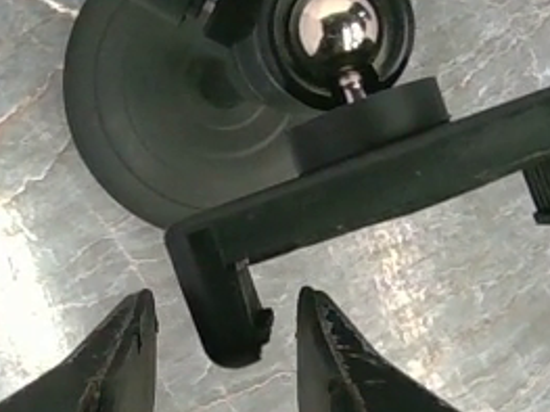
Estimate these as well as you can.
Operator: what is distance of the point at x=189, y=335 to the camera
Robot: 31.0 cm
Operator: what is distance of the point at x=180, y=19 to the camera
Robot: 16.1 cm
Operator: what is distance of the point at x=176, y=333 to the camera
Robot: 31.0 cm
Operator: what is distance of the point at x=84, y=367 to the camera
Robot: 10.8 cm
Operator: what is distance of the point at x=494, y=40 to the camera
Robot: 32.2 cm
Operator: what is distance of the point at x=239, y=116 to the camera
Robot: 30.4 cm
